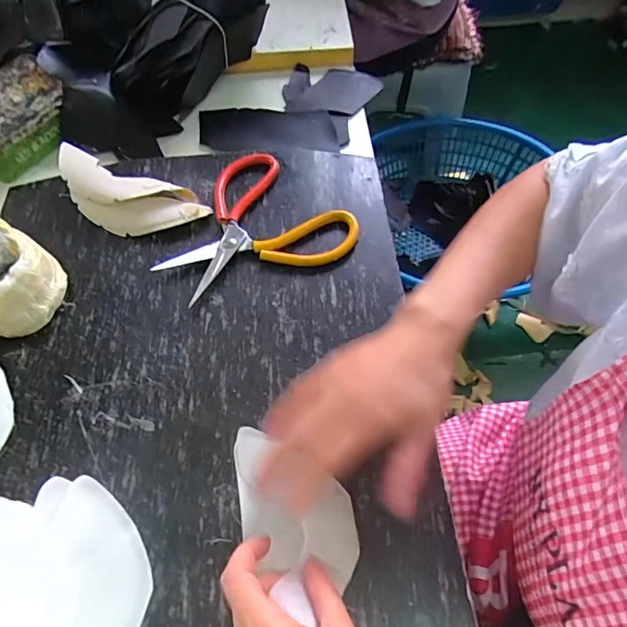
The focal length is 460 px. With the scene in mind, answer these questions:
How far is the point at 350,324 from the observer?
409 millimetres

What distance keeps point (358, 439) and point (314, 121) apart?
406mm

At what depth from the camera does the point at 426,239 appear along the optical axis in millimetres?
1089

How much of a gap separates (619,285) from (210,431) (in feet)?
1.02

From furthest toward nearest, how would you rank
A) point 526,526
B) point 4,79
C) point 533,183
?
point 4,79 > point 533,183 > point 526,526

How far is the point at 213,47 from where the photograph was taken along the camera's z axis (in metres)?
0.57

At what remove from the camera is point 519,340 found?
123.9cm

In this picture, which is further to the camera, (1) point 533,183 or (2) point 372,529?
(1) point 533,183

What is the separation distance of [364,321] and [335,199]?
0.15 metres

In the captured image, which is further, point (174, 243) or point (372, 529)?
point (174, 243)

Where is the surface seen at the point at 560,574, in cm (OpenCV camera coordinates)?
(14.4, 15.2, 26.9)

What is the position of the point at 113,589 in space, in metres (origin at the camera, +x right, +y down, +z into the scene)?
(-0.133, 0.184, 0.308)

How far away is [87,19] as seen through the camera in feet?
1.77

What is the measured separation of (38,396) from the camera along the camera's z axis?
0.38 meters

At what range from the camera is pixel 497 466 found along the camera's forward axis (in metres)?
0.47

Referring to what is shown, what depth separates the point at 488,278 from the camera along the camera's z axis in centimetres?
34.8

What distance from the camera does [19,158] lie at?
0.52 meters

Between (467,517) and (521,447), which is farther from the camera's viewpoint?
(467,517)

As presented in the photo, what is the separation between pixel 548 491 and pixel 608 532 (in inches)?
2.30

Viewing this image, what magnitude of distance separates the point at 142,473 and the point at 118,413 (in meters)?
0.05

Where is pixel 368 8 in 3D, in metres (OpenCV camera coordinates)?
(0.109, -0.606, 0.921)

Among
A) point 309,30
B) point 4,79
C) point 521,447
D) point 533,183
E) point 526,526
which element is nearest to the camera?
point 526,526

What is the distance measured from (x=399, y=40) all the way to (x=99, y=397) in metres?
0.97
